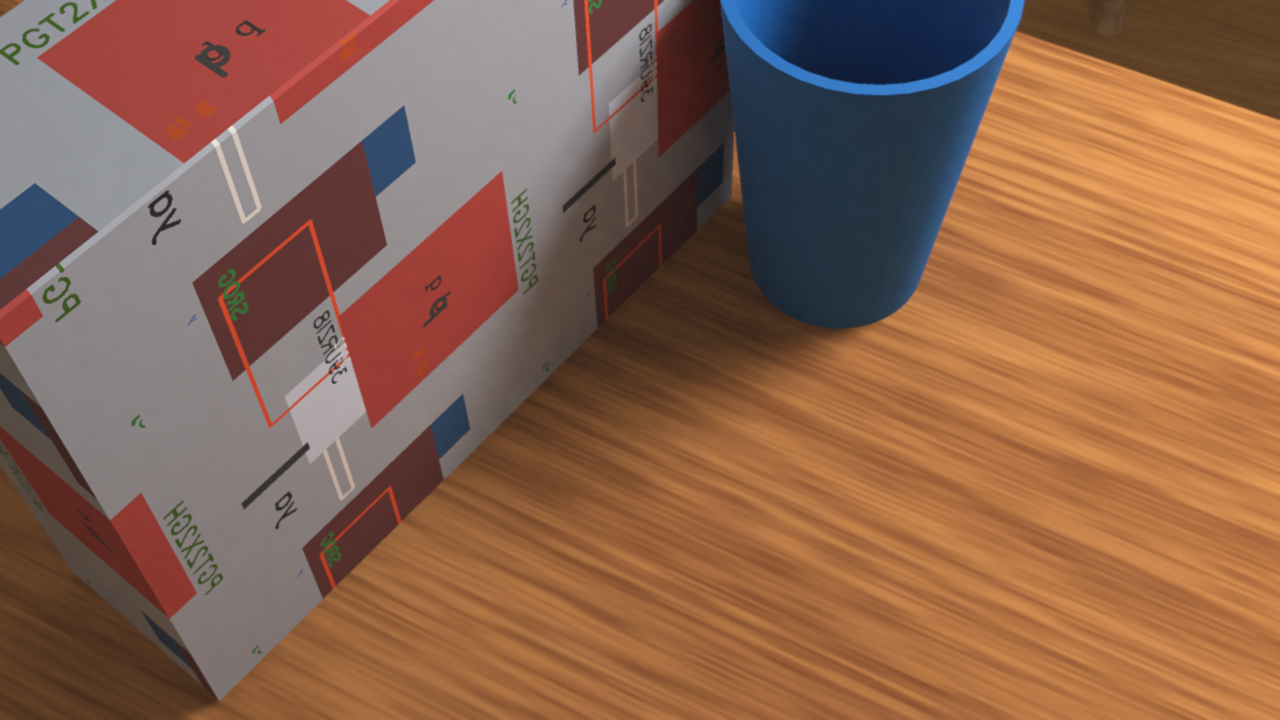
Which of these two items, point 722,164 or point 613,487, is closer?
point 613,487

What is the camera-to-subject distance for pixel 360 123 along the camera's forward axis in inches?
12.43

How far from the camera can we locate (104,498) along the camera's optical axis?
1.034ft

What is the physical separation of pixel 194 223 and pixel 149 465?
5.5 cm

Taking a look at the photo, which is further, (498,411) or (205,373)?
(498,411)

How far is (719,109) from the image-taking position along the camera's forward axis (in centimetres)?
44.0

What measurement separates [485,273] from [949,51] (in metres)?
0.132

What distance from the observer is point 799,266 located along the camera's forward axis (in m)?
0.431

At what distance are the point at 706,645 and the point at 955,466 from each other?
8.2cm

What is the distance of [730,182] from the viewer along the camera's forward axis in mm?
473

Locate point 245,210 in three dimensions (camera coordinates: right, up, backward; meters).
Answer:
(-0.072, 0.027, -0.302)

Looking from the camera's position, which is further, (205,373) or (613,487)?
(613,487)

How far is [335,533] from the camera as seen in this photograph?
1.304ft

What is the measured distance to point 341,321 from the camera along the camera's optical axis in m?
0.348

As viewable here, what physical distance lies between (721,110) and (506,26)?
11.5 cm

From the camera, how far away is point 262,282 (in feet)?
1.044

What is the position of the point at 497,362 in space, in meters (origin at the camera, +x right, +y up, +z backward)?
(-0.036, -0.001, -0.417)
